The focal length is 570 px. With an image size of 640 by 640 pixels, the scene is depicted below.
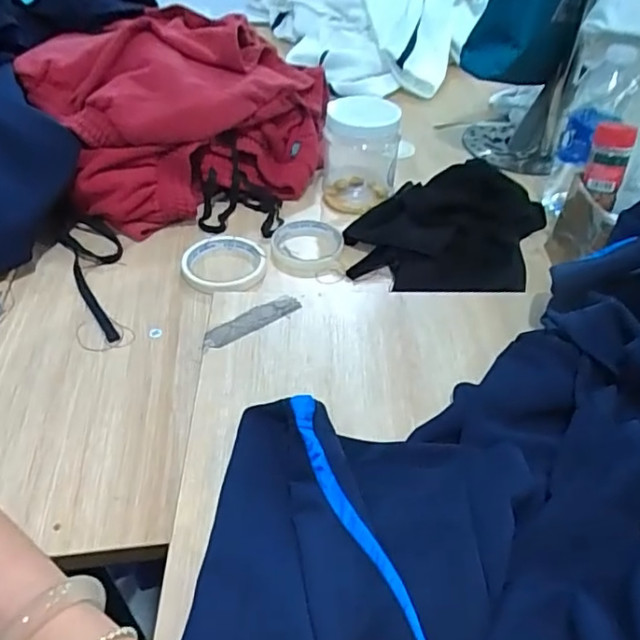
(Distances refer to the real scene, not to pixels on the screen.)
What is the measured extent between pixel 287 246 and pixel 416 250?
0.155 meters

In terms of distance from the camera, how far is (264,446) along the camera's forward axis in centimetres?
42.0

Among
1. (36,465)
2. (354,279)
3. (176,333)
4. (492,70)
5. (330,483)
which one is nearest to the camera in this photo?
(330,483)

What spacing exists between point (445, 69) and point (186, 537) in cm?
101.0

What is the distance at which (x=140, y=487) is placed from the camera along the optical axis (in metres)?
0.449

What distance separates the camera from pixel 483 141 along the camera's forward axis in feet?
3.036

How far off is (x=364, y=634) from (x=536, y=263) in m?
0.520

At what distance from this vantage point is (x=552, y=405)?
16.51 inches

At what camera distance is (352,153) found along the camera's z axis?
78.1 centimetres

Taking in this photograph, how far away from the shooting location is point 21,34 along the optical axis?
74.4 centimetres

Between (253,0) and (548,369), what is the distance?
4.230 ft

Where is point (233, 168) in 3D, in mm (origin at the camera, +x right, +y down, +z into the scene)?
(-112, -197, 739)

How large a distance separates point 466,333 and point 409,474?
0.566 feet

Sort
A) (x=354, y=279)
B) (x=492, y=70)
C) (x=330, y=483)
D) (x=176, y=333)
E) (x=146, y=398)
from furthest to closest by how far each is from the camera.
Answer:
(x=492, y=70)
(x=354, y=279)
(x=176, y=333)
(x=146, y=398)
(x=330, y=483)

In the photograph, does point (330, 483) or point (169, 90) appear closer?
point (330, 483)

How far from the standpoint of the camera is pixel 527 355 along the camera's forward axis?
462mm

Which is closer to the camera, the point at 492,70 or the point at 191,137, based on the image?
the point at 191,137

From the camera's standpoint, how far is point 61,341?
56.9 cm

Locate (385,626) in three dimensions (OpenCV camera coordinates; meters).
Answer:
(0.036, 0.169, 0.313)

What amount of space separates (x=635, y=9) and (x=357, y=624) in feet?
2.210

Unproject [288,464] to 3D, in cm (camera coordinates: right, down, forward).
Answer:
(-2.2, 10.3, 40.8)

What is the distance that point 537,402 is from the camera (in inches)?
16.78
